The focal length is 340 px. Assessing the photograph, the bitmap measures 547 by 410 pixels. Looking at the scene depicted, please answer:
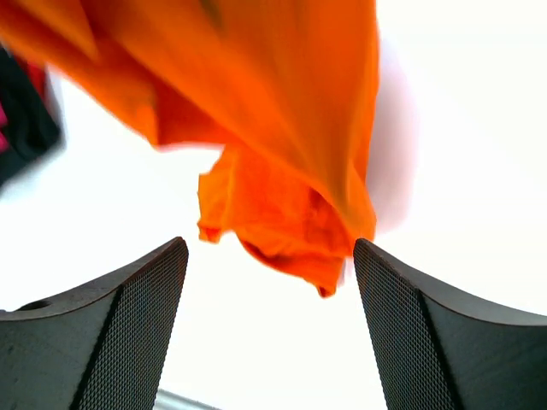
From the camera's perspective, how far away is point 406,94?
251mm

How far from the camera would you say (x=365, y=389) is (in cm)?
28.0

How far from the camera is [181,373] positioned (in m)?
0.39

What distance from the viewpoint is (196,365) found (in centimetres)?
37.5

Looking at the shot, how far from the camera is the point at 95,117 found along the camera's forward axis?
437mm

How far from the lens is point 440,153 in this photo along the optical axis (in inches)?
9.52

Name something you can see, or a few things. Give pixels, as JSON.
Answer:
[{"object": "orange t-shirt", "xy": [282, 145]}]

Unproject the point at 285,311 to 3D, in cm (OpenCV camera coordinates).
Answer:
(1.0, 10.0, 31.3)

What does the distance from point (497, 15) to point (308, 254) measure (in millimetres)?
213

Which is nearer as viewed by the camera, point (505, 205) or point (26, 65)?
point (505, 205)

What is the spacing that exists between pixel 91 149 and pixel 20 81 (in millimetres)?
146

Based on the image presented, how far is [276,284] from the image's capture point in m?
0.32

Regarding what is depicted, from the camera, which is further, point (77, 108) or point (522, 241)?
point (77, 108)

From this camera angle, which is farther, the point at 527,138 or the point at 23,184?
the point at 23,184

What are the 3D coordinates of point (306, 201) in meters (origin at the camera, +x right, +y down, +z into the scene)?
(0.025, -0.003, 0.261)

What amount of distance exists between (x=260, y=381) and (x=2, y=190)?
55.9 centimetres

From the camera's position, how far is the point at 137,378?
0.318ft

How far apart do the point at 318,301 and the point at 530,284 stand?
15.5 centimetres
